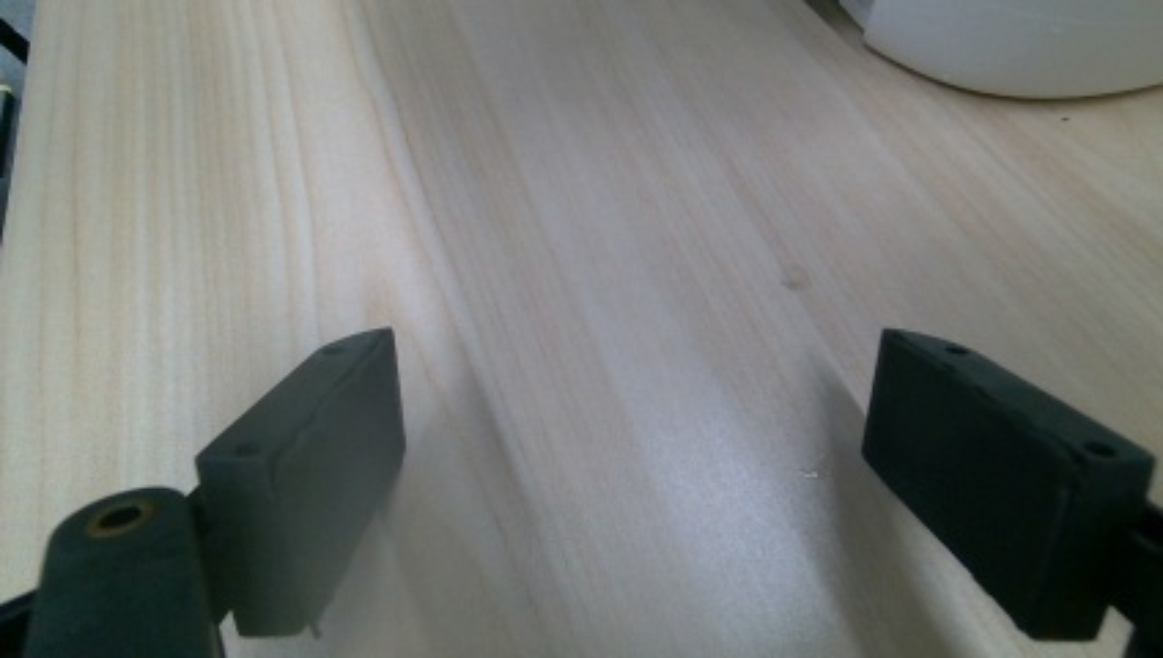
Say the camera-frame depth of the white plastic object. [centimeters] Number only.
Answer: 13.1
